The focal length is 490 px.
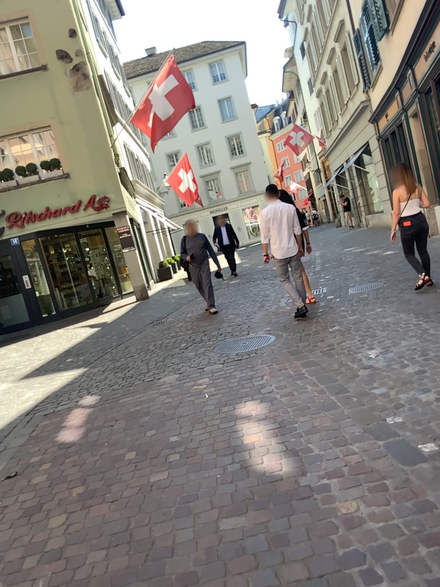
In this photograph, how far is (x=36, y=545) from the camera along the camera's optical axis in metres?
2.45

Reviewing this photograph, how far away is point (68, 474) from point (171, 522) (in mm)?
1143

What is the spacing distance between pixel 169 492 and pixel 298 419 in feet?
3.33

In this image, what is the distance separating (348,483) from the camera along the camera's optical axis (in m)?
2.36

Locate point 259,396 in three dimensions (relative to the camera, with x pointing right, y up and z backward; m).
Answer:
(0.30, -0.82, -3.82)

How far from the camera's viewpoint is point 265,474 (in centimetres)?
261

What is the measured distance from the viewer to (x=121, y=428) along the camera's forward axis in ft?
12.5

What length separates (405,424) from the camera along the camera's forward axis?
9.27 ft

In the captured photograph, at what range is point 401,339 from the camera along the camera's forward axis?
4398 millimetres

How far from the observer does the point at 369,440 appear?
2.74 m

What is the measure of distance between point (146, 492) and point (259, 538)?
2.75 ft

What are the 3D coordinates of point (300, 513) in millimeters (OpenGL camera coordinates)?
(359, -1003, -2203)

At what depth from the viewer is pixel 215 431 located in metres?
3.34

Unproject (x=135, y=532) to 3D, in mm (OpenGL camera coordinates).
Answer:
(-413, -1157, -2348)

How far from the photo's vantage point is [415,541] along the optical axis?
189 cm
